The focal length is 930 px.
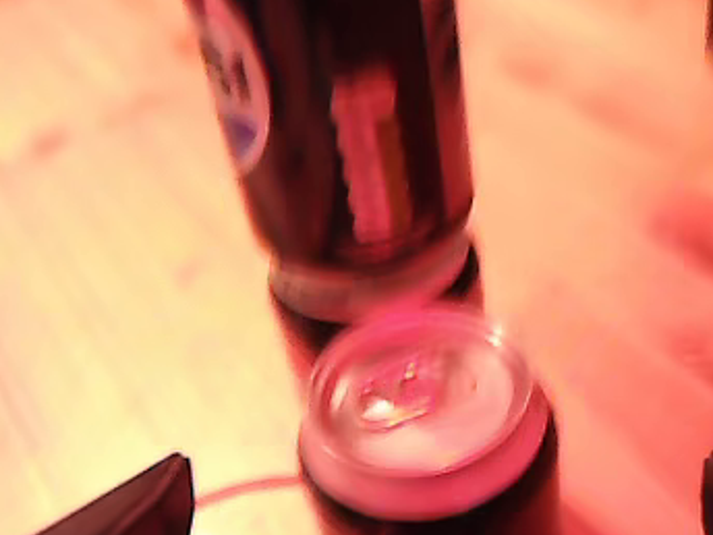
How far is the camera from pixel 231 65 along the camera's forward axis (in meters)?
0.216

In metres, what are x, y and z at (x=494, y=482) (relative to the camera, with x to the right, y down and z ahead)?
(0.031, 0.048, 0.206)

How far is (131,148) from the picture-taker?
56.2 cm

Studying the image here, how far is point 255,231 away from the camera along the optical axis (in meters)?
0.258

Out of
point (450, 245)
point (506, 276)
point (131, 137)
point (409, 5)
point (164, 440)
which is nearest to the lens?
point (409, 5)

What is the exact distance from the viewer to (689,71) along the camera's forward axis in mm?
528

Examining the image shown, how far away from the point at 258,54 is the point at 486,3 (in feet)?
1.508

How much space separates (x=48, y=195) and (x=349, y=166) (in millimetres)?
352

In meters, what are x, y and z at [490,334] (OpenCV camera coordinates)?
(0.033, 0.017, 0.229)

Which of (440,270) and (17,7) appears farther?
(17,7)

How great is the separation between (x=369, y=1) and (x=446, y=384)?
0.088 meters

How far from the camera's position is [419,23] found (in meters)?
0.210

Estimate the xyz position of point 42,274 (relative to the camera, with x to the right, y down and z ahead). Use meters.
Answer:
(-0.155, 0.004, 0.480)

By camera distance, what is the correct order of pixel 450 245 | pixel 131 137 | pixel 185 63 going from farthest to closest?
1. pixel 185 63
2. pixel 131 137
3. pixel 450 245

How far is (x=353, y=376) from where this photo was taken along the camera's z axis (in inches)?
8.99

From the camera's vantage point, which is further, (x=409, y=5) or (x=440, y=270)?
(x=440, y=270)

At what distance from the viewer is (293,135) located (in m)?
0.221

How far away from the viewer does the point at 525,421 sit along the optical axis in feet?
0.692

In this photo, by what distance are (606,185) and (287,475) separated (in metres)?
0.219

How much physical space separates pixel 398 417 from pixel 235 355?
20.5 centimetres

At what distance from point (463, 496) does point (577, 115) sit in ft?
1.151

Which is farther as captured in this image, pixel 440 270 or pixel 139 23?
pixel 139 23

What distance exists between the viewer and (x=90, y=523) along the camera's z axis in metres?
0.108
